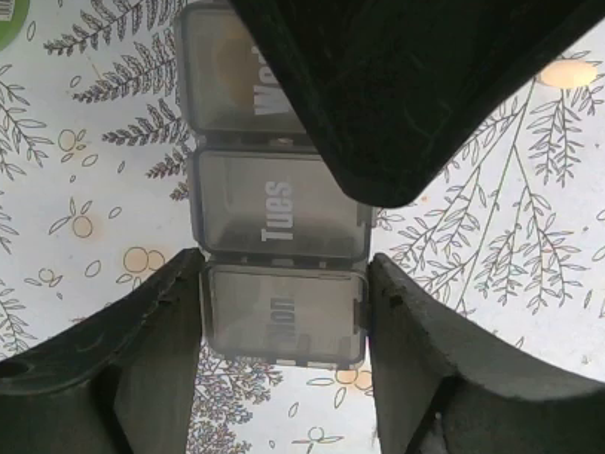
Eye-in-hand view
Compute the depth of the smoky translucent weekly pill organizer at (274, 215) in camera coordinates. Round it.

Roughly 0.13 m.

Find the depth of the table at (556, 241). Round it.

Roughly 0.22 m.

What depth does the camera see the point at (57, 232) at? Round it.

Roughly 0.22 m.

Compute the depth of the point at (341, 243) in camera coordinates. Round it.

Roughly 0.13 m.

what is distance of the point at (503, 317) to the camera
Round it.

Roughly 0.23 m.

